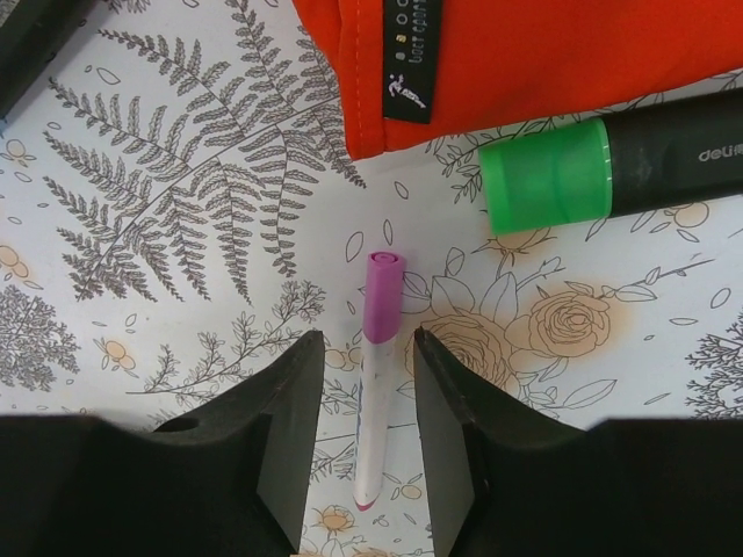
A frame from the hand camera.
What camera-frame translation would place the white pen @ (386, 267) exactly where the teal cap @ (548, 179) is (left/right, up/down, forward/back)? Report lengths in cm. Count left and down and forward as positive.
-4.2, -2.2, -3.2

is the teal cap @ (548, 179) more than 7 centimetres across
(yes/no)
no

